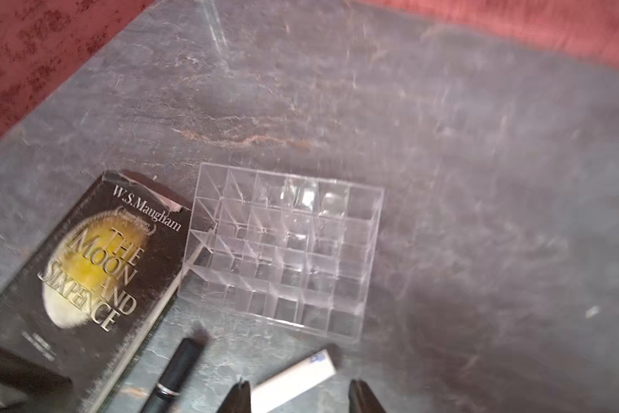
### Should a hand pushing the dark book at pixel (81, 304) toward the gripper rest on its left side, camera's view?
yes

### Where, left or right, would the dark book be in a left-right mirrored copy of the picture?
right

